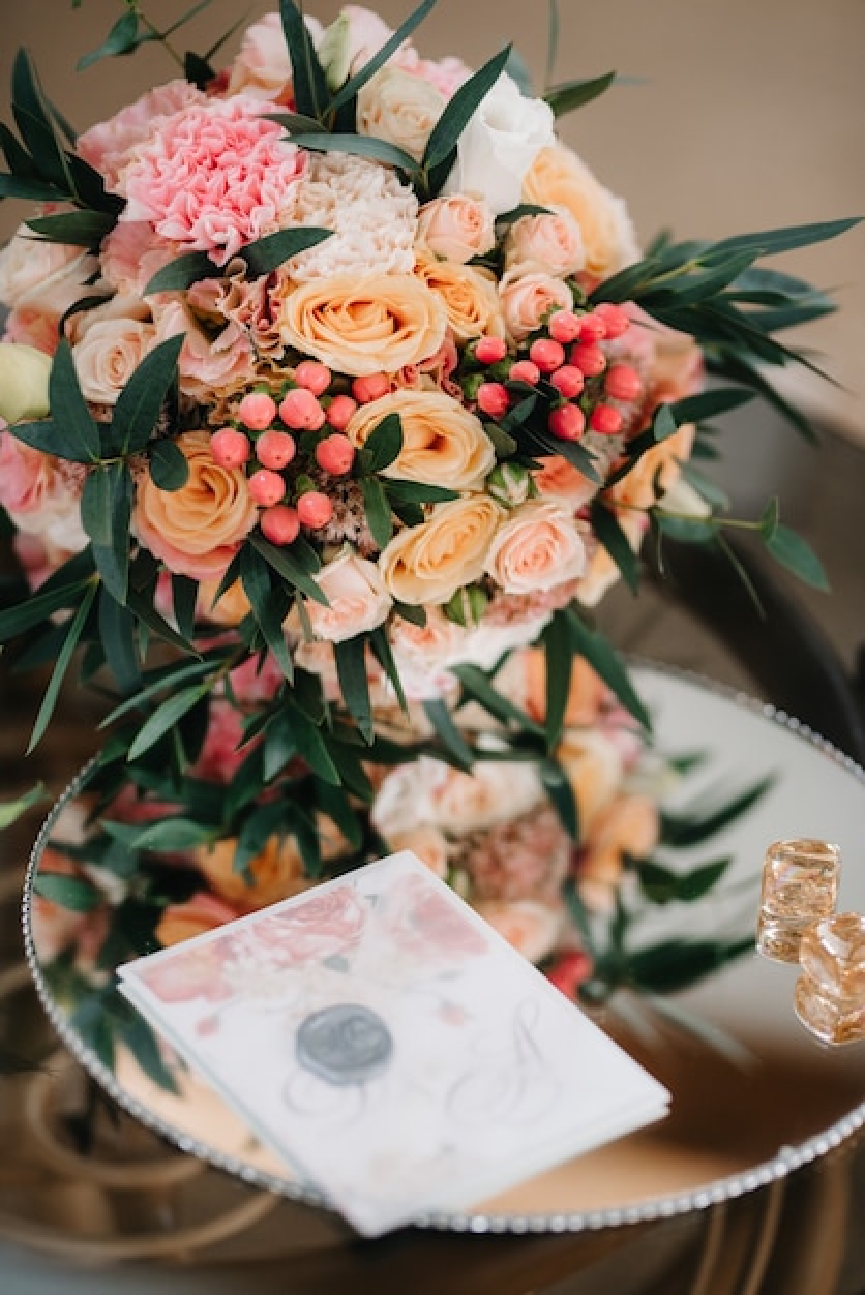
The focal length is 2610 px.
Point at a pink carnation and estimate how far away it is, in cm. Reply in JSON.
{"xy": [216, 176], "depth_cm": 88.9}
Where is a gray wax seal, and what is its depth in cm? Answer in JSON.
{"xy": [344, 1043], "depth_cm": 86.4}
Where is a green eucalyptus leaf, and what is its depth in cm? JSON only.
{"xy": [63, 667], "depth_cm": 92.5}
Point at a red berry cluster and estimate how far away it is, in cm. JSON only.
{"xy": [294, 447], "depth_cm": 89.7}
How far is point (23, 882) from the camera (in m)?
0.956
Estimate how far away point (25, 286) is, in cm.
94.0
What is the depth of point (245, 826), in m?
0.972
